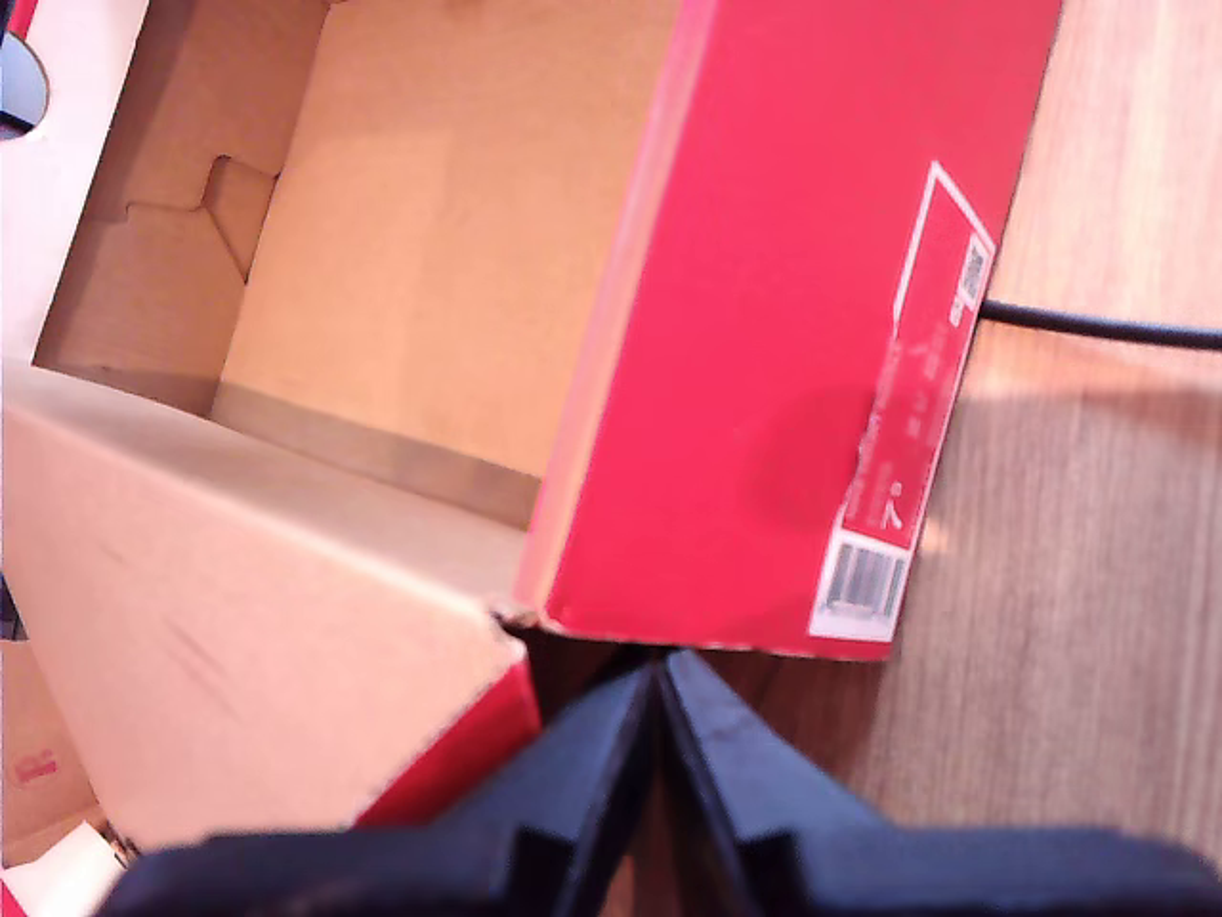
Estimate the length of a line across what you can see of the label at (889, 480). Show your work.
Physical size ≈ 8.8 cm
Opposite edges: (847, 639), (964, 200)
Size in pixels = √((964 - 847)² + (639 - 200)²) = 454 px
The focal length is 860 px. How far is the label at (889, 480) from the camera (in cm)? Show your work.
Depth = focal length · physical size / size in pixels = 860 · 8.8 / 454 = 16.7 cm
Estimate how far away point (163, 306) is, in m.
0.365
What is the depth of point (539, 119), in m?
0.293
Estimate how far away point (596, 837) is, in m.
0.082
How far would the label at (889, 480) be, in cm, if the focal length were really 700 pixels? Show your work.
Depth = focal length · physical size / size in pixels = 700 · 8.8 / 454 = 13.6 cm
